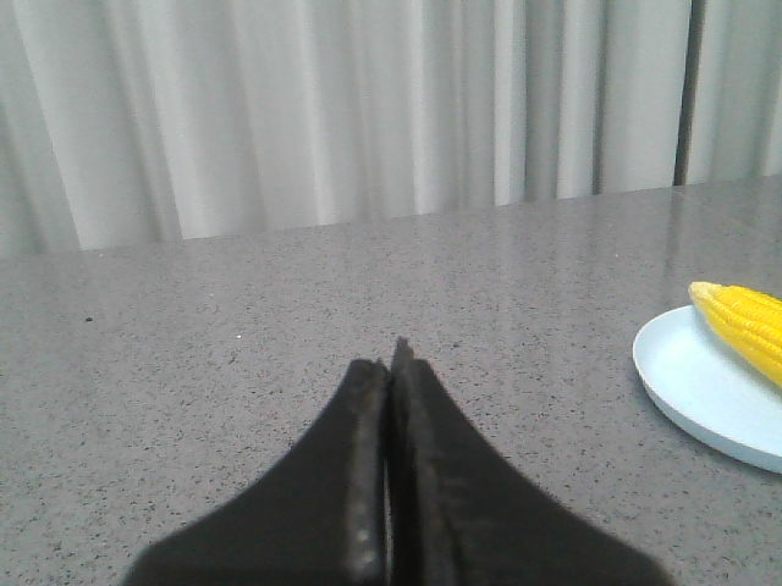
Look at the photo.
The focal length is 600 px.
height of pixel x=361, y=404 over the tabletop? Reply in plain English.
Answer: Pixel x=361, y=404 is 19.2 centimeters above the tabletop.
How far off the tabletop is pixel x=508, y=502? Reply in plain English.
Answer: Measured up from the tabletop, pixel x=508, y=502 is at 19.7 centimeters.
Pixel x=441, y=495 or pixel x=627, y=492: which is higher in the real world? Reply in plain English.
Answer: The one that's higher is pixel x=441, y=495.
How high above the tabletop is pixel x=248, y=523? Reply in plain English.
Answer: Relative to the tabletop, the height of pixel x=248, y=523 is 20.2 centimeters.
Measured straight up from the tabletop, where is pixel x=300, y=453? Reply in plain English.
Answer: Measured up from the tabletop, pixel x=300, y=453 is at 19.6 centimeters.
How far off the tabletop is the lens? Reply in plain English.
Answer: The camera is 25.1 centimeters above the tabletop.
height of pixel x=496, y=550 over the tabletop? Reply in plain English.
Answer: Pixel x=496, y=550 is 20.0 centimeters above the tabletop.
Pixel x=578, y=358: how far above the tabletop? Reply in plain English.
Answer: Relative to the tabletop, the height of pixel x=578, y=358 is 0.0 centimeters.
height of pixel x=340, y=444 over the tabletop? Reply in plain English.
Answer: Relative to the tabletop, the height of pixel x=340, y=444 is 19.5 centimeters.
